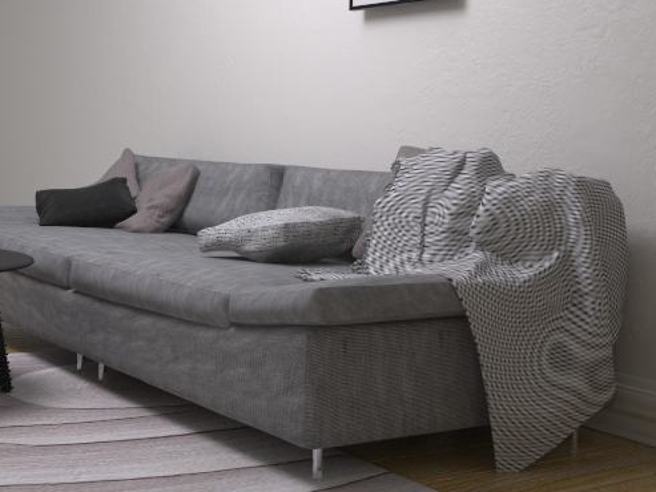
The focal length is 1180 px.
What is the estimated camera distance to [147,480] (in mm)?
2870

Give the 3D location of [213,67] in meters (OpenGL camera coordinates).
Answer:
(-0.54, 0.84, -5.49)

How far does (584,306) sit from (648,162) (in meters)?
0.52

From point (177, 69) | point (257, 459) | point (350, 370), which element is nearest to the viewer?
point (350, 370)

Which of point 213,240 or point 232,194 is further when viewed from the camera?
point 232,194

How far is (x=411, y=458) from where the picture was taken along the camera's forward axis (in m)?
3.21

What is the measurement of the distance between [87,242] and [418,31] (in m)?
1.44

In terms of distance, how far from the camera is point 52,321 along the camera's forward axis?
413 centimetres

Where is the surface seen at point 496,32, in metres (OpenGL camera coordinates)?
(0.56, 0.71, -3.91)

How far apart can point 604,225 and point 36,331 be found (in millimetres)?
2082

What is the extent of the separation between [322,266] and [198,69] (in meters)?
2.24

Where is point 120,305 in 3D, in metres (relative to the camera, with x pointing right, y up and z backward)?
(-0.65, -0.18, -3.70)

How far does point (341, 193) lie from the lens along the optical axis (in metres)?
4.09

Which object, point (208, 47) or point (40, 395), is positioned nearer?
point (40, 395)

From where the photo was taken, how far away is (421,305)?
9.64 ft

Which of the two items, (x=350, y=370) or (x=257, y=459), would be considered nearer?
(x=350, y=370)

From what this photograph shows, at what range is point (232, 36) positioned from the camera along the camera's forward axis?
5.34 meters

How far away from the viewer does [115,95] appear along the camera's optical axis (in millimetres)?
6407

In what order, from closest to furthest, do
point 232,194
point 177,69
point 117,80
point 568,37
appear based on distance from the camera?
point 568,37, point 232,194, point 177,69, point 117,80

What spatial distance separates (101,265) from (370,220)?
2.91 ft

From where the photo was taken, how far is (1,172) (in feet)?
26.0

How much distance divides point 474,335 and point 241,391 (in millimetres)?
612

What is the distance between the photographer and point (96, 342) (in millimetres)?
3819
